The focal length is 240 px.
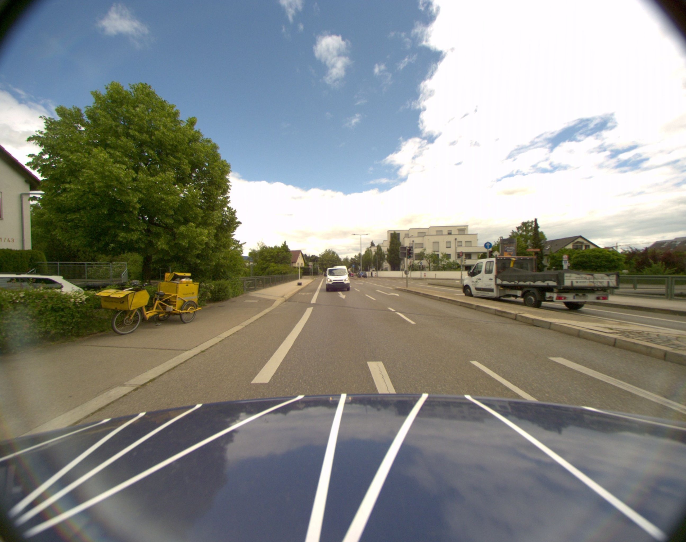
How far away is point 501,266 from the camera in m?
11.4

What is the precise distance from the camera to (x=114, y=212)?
22.9 feet

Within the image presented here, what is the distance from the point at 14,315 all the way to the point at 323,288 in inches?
798

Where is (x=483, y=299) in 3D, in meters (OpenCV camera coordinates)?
(7.28, 1.37, 12.62)

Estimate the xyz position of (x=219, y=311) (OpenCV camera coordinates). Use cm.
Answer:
(-539, 164, 1042)

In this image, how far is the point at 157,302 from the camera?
6617 mm

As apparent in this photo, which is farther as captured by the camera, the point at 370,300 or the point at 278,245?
the point at 278,245

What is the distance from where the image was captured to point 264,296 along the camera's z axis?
1531 centimetres

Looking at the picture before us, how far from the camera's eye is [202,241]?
800cm

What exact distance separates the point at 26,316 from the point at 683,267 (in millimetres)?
59027

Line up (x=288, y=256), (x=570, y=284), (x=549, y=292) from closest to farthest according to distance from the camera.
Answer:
1. (x=570, y=284)
2. (x=549, y=292)
3. (x=288, y=256)

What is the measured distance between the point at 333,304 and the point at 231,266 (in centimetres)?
624

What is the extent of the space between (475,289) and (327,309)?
26.9ft

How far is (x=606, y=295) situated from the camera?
7.32m

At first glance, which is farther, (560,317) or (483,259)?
(483,259)

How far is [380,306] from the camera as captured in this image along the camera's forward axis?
11444 mm

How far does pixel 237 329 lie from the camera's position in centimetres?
740

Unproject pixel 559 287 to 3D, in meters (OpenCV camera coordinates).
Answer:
(7.41, 0.49, 8.30)

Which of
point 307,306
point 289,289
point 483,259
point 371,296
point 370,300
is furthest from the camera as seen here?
point 483,259

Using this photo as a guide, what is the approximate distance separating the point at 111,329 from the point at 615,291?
1368 centimetres

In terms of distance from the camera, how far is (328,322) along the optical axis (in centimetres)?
816

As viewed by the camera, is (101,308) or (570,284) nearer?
(101,308)

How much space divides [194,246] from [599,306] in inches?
517
